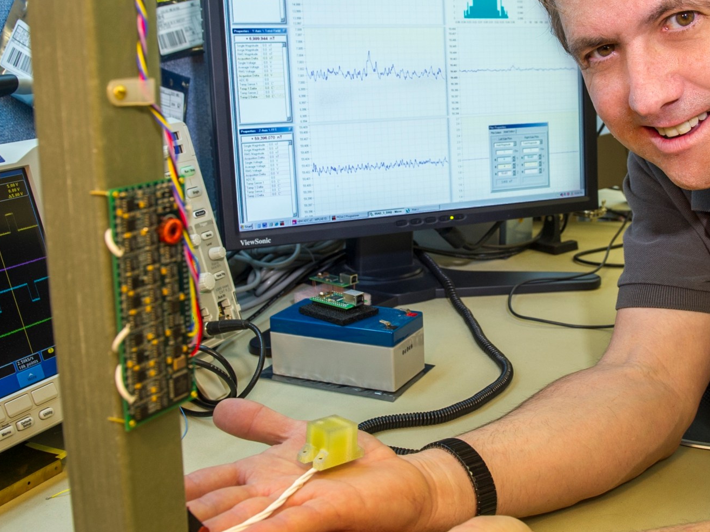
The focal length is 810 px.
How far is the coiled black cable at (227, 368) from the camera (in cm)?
92.0
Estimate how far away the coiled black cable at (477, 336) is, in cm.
88.0
